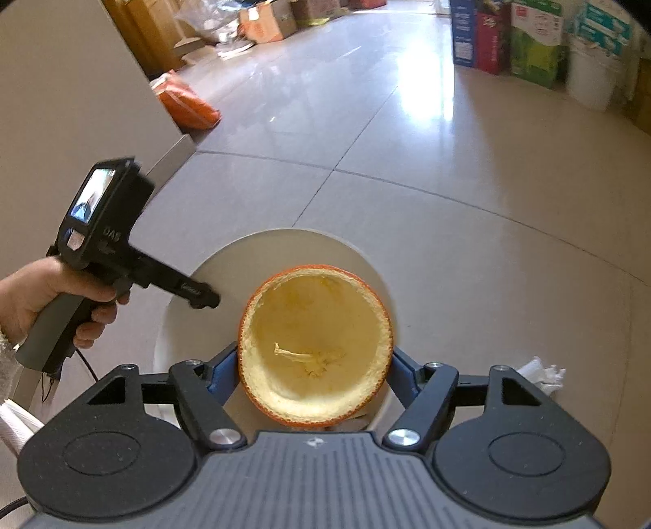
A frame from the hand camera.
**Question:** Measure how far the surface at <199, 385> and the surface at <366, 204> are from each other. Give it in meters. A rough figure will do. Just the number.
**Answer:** 0.59

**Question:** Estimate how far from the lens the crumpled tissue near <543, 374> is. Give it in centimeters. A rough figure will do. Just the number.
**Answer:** 37

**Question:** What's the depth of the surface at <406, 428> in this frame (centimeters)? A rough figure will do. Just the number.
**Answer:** 6

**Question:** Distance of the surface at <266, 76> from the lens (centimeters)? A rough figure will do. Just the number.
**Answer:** 108

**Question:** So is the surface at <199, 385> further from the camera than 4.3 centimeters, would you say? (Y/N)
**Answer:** Y

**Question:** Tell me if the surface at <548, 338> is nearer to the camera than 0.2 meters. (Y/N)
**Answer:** N

